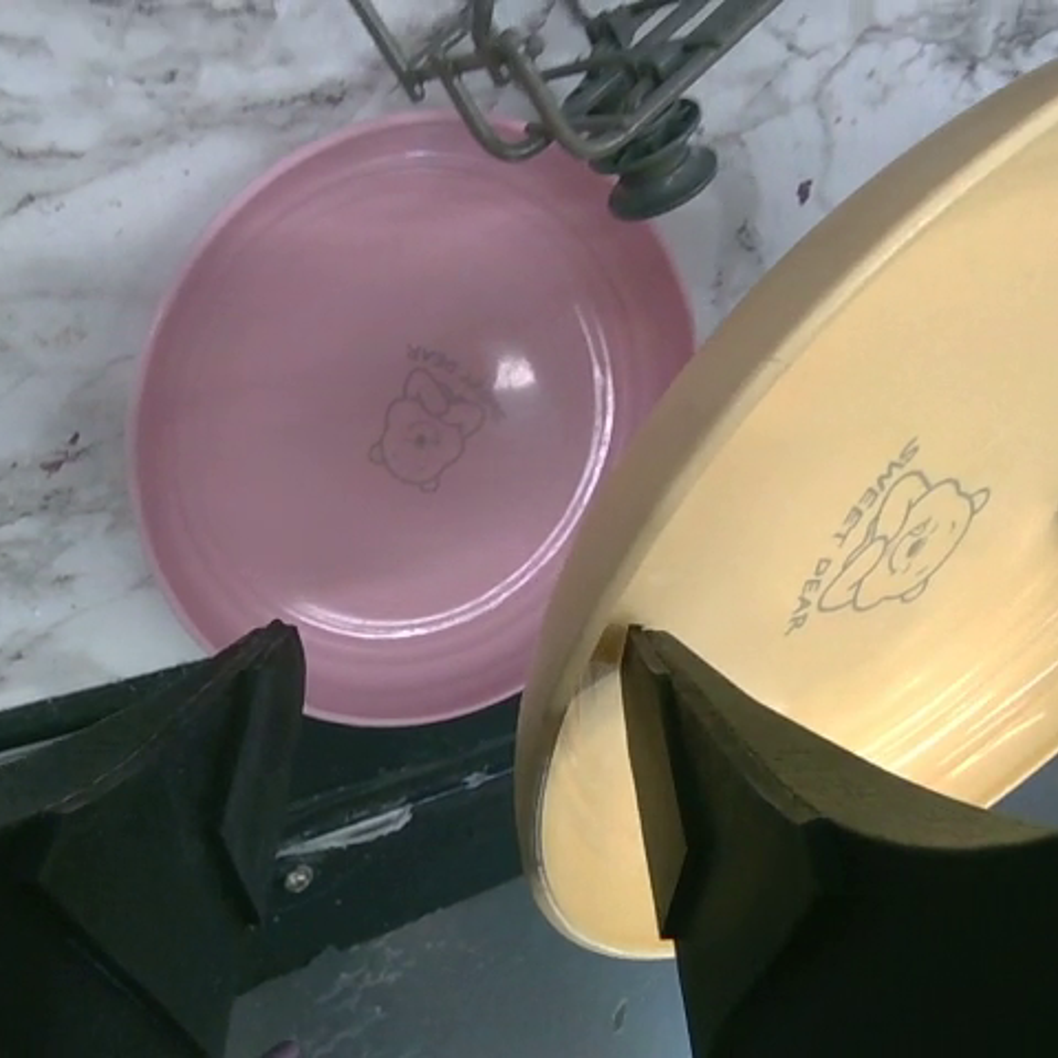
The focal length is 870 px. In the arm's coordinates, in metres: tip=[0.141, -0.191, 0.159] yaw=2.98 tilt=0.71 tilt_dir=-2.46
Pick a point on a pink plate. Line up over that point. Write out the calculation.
Pink plate: at (417, 340)
Going straight down, the gripper lands at: (462, 649)
Error right in the image ≈ 0.058 m, after correcting for the viewing angle (in raw pixels, the point is left of the landing spot)
Error up in the image ≈ 0.030 m
Image right, in the arm's axes = (cos(yaw), sin(yaw)) = (cos(2.98), sin(2.98)) = (-0.987, 0.161)
Image up, in the arm's axes = (-sin(yaw), cos(yaw)) = (-0.161, -0.987)
Move = error right * image right + error up * image up = 0.058 * (-0.987, 0.161) + 0.030 * (-0.161, -0.987) = (-0.062, -0.020) m
Goal = tip + move = (0.141, -0.191) + (-0.062, -0.020) = (0.079, -0.211) m
Distance to move = sqrt((-0.062)^2 + (-0.020)^2) = 0.065 m
Lined up before the move (within 0.02 m)? 0.065 >= 0.02, so no
